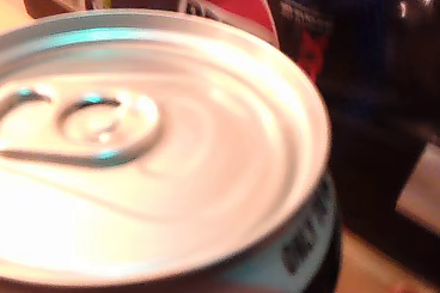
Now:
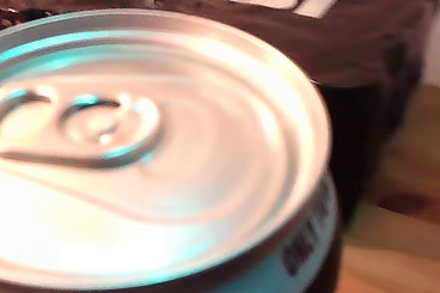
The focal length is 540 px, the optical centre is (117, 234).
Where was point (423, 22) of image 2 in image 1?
out of view
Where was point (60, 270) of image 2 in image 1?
moved
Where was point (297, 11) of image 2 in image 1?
out of view
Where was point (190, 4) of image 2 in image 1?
out of view
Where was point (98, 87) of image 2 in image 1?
moved
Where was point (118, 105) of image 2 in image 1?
moved
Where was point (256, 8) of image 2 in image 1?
out of view
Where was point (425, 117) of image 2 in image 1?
out of view
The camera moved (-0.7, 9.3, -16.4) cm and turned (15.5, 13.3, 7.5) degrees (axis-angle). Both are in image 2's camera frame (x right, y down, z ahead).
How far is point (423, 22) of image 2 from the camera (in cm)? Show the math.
Match in image 1: out of view, so can't triangulate
Estimated depth ≈ 42.3 cm
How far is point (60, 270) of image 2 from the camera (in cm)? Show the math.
Match in image 1: it moved, so can't triangulate
Estimated depth ≈ 6.7 cm
